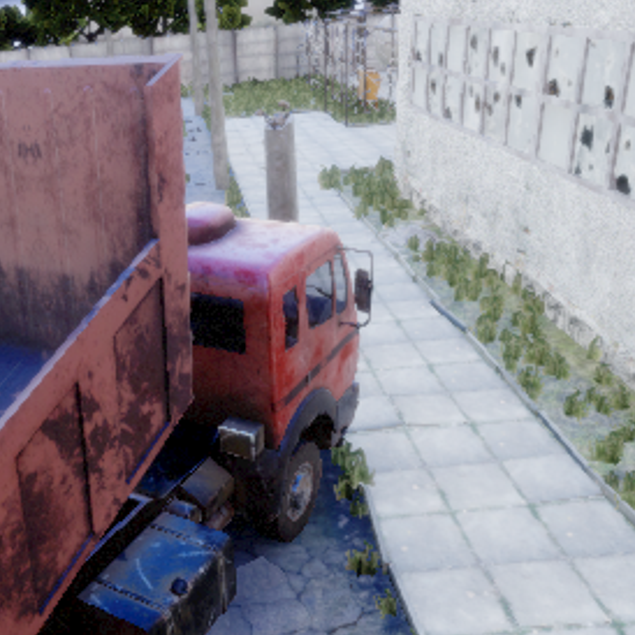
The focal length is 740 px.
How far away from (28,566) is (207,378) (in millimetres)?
3794

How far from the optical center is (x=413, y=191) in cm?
2312

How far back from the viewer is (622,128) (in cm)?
1288

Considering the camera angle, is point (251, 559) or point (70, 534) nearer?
point (70, 534)

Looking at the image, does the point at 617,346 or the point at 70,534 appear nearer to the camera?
the point at 70,534

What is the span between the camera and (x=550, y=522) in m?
9.77

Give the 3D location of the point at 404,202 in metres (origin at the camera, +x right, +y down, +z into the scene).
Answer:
(2.35, -3.34, 22.91)

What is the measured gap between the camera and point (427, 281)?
17453mm

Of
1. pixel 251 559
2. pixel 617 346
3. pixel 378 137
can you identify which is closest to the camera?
pixel 251 559

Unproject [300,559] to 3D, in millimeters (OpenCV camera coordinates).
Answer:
(-262, 2945, 8965)

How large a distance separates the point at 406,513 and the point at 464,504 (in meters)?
0.79

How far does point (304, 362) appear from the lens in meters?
8.37

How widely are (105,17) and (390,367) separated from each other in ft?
155

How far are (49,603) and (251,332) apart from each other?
3.58 m

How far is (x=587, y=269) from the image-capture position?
45.8 ft

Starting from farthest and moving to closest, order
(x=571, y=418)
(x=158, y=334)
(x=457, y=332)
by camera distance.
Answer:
(x=457, y=332), (x=571, y=418), (x=158, y=334)

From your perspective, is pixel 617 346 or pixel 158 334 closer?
pixel 158 334

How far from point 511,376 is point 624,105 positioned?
4.54 metres

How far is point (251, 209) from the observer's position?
926 inches

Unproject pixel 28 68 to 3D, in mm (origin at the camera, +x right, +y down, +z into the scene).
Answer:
(-2339, -2005, 5742)

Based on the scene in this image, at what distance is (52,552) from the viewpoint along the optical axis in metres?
4.75

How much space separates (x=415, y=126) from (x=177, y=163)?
58.9 ft

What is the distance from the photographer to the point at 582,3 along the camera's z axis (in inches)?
532
